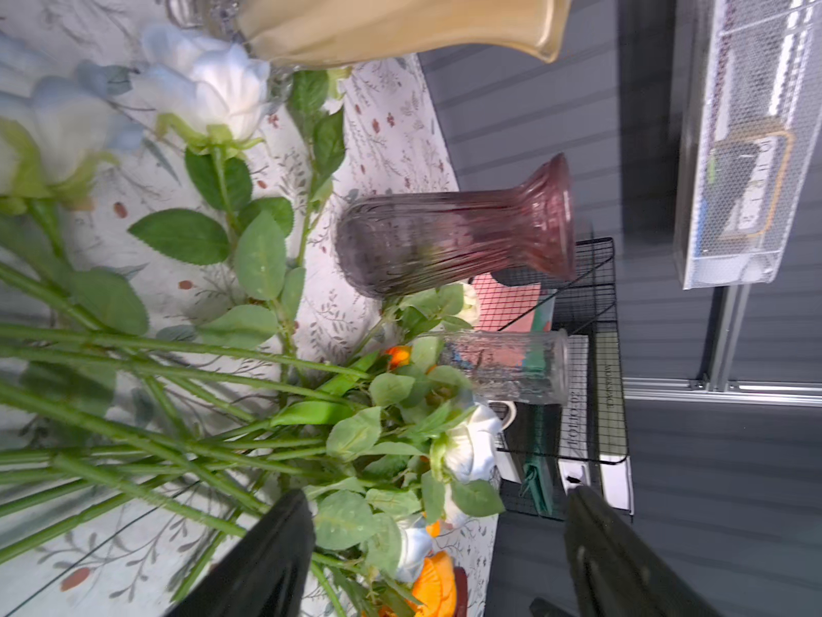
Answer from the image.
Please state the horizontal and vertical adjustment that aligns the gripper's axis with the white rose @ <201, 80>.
Left 12.6 centimeters and up 10.7 centimeters
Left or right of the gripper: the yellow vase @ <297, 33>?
Left
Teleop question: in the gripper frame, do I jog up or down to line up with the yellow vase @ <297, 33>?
Up
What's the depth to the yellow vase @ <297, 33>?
20.9 centimeters
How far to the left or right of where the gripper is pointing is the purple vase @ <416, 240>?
Left 1.6 centimeters
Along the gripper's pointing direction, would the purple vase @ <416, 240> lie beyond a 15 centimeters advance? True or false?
True
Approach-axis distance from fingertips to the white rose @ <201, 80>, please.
15.6 centimeters
